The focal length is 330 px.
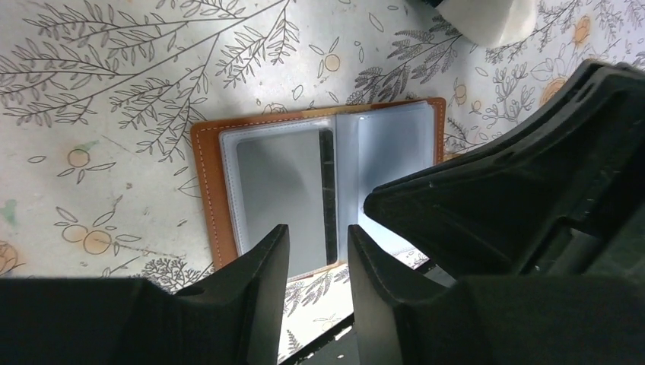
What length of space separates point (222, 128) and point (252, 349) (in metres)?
0.119

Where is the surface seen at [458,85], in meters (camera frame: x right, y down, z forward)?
(0.091, -0.068, 0.222)

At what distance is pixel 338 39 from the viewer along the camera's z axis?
0.178 meters

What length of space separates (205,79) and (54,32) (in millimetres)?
59

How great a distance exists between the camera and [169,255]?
17.5cm

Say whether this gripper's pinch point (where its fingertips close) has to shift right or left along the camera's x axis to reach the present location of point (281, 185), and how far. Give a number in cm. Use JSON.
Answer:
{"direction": "left", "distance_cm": 2.1}

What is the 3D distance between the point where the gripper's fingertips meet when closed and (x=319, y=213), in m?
0.046

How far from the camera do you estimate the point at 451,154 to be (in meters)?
0.238

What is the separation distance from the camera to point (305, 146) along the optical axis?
0.179 metres

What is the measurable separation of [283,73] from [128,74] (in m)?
0.071

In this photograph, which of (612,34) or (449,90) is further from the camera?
(612,34)

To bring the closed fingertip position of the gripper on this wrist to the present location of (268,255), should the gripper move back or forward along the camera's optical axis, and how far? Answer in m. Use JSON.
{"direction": "back", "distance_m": 0.048}

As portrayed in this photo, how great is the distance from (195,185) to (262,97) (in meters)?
0.058

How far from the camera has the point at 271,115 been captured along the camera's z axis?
0.569ft

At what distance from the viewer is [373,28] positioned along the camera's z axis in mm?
184

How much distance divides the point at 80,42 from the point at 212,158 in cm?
7.1

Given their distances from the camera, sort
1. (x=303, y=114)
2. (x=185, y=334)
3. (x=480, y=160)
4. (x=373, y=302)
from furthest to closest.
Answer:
(x=303, y=114)
(x=480, y=160)
(x=373, y=302)
(x=185, y=334)

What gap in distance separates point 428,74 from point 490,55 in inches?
2.15

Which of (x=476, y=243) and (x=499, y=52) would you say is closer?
(x=476, y=243)

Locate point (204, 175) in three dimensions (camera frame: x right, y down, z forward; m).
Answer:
(-0.061, -0.005, 0.166)

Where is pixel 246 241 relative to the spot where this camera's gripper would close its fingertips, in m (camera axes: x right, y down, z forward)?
(-0.041, 0.012, 0.033)

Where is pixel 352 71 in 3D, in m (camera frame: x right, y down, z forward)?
(0.016, -0.066, 0.187)

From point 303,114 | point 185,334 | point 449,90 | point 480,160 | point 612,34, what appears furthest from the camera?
point 612,34

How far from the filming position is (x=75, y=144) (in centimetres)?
14.3

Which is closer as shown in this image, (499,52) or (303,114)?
(303,114)

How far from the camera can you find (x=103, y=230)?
0.158m

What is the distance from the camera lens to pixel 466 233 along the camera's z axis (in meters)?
0.151
